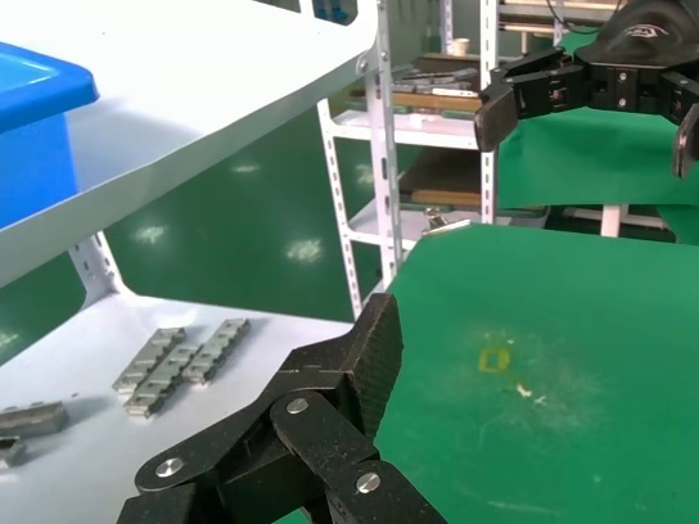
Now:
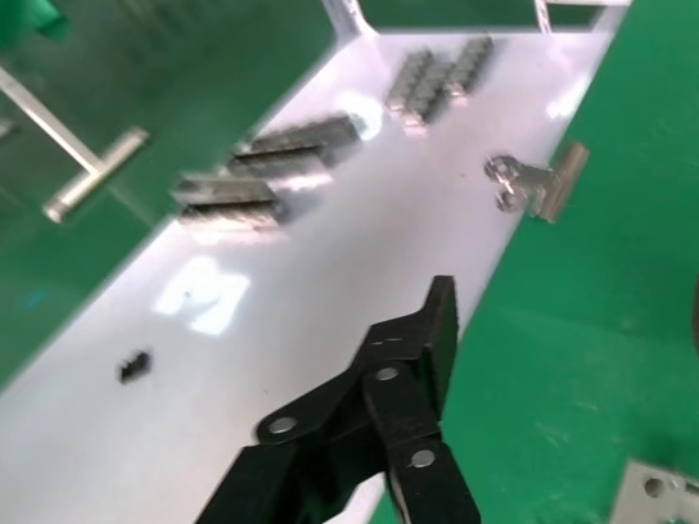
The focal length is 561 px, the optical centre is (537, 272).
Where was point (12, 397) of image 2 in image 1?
out of view
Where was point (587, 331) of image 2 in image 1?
out of view
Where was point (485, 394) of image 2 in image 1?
out of view
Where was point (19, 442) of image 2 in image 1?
out of view
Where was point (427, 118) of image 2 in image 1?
[155, 407]
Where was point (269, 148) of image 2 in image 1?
out of view
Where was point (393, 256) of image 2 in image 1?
out of view
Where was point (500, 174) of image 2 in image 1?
out of view
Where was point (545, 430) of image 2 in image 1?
out of view
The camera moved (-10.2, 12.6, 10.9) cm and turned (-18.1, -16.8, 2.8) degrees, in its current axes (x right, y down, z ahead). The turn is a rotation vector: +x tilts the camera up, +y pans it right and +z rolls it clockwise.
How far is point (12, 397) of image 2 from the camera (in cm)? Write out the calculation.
Match in image 1: out of view, so can't triangulate
Estimated depth ≈ 54.0 cm
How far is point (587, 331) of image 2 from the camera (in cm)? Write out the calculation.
Match in image 1: out of view, so can't triangulate
Estimated depth ≈ 29.0 cm
